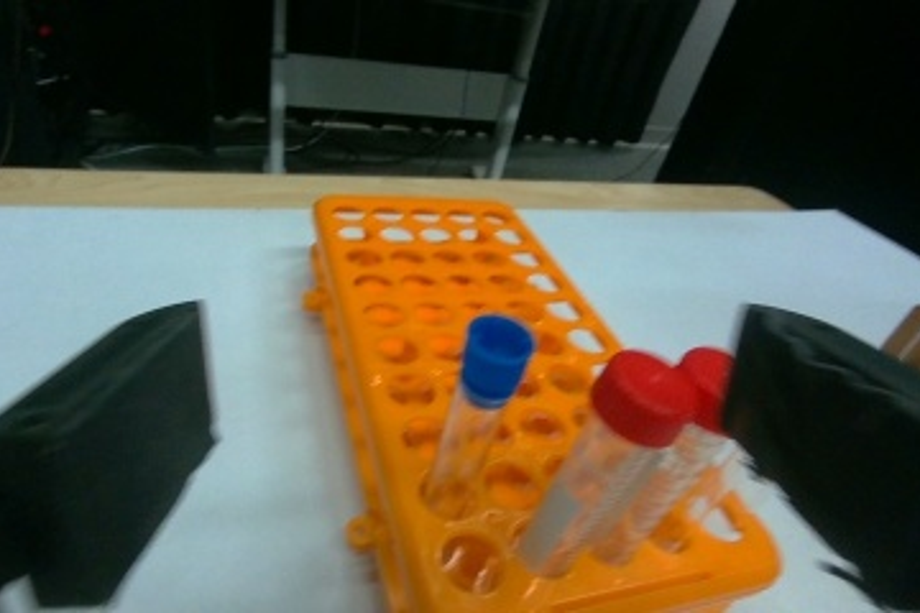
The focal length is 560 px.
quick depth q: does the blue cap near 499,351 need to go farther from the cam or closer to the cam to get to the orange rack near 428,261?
farther

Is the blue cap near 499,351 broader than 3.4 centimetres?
no

